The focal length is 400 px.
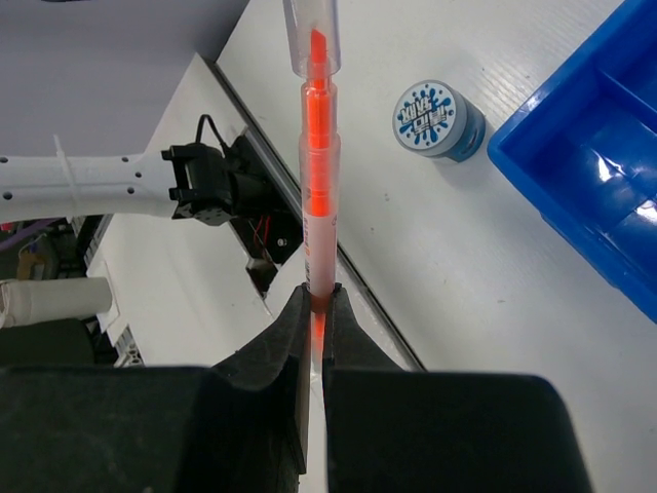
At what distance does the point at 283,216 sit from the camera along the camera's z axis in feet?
1.794

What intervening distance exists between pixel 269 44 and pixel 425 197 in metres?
0.338

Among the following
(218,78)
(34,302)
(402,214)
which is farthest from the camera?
(34,302)

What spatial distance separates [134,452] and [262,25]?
655 millimetres

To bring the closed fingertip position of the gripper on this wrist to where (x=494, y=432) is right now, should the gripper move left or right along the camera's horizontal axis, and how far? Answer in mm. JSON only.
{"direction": "right", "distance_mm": 18}

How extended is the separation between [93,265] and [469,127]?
35.17 inches

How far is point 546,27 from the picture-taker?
35.7cm

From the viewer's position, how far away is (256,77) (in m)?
0.593

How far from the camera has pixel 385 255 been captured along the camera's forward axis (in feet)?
1.506

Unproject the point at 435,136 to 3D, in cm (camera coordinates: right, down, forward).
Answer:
(8.5, -9.3, 34.8)

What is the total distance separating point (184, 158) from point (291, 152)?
5.98 inches

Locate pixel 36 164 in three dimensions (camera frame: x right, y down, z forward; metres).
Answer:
(-0.274, -0.072, 0.363)

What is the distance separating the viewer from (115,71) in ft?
2.025

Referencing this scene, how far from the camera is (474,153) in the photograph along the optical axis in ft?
1.295

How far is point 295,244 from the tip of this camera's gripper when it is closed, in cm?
38.9

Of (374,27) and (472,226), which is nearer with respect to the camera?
(472,226)

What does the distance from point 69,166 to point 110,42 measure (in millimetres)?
310

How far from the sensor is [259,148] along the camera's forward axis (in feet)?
1.867

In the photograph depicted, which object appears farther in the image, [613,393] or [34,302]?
[34,302]

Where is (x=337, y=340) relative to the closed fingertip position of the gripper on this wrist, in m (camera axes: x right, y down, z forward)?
(0.006, 0.003, -0.057)

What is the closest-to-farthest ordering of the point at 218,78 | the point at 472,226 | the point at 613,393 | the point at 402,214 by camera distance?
the point at 613,393, the point at 472,226, the point at 402,214, the point at 218,78

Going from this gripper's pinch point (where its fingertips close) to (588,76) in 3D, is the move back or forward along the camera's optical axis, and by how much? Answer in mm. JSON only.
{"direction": "forward", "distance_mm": 139}

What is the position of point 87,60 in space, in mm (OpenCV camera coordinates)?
(-366, -268, 583)

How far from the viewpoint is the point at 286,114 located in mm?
554

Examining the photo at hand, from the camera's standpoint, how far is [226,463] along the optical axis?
0.139 feet

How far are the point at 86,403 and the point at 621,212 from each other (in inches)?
15.14

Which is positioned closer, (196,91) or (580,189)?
(580,189)
